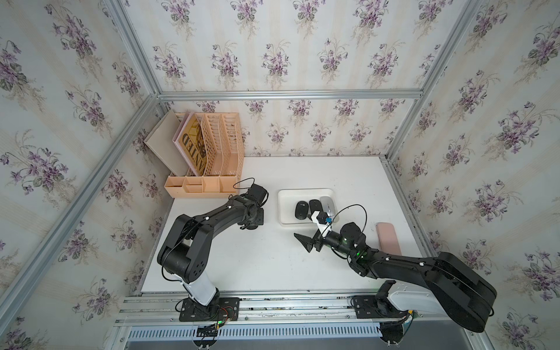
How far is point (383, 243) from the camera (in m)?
0.881
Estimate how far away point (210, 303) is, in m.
0.635
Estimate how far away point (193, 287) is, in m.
0.531
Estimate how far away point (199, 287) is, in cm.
55.7
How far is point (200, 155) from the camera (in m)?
1.047
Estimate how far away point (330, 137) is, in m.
1.182
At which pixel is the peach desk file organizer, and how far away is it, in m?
(202, 154), 1.066 m
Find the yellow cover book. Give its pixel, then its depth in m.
(190, 141), 0.966 m
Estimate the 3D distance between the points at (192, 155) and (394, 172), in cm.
108.9
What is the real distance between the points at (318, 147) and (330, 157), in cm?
9.6
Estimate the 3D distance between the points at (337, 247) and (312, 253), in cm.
19.2
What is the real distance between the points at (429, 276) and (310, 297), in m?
0.449
